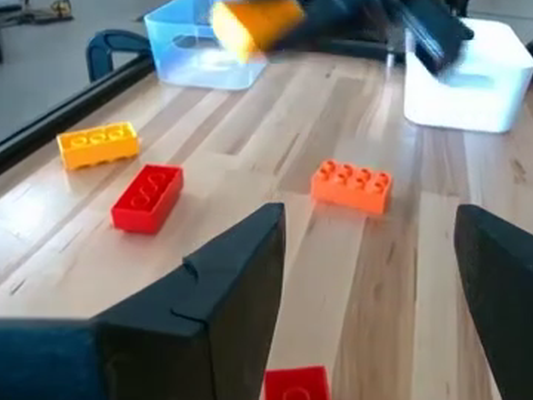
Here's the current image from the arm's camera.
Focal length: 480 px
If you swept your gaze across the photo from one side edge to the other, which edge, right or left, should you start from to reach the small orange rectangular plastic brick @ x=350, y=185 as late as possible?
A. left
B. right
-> A.
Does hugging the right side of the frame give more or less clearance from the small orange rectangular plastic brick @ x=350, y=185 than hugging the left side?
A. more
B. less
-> B.
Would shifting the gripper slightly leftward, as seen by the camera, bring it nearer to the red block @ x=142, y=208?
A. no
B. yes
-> B.
